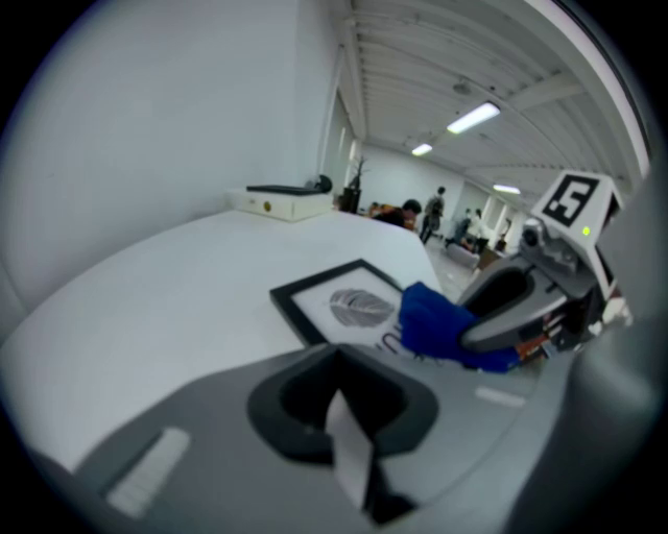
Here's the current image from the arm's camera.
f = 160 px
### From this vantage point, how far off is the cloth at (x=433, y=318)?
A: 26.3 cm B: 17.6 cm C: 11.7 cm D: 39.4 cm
C: 11.7 cm

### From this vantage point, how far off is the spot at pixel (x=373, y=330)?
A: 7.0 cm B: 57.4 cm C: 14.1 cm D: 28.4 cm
C: 14.1 cm

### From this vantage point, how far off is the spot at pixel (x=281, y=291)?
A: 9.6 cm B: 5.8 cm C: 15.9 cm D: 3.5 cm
C: 15.9 cm

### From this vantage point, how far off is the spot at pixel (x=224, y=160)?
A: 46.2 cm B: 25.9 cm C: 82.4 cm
A: 46.2 cm

